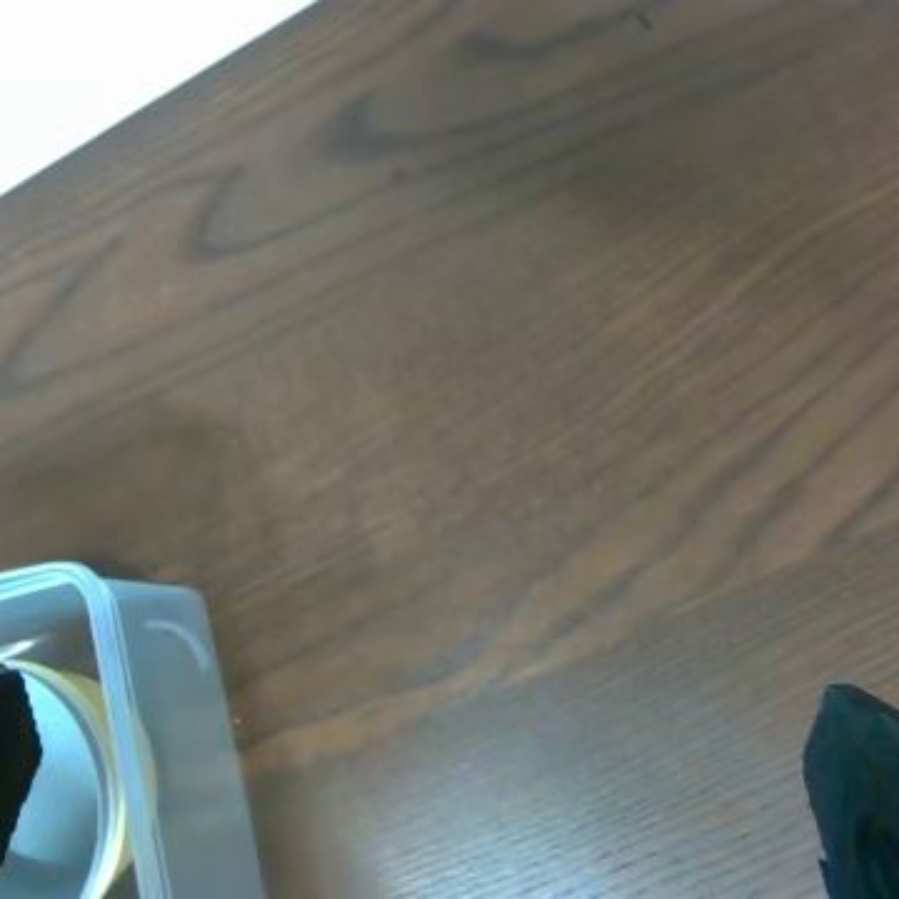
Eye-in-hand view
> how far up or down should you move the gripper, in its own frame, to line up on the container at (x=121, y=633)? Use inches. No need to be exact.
It's 4in down.
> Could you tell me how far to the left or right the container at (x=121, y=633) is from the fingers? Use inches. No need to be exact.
Around 4in left.
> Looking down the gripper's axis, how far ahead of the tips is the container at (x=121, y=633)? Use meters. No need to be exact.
About 0.17m along the axis.
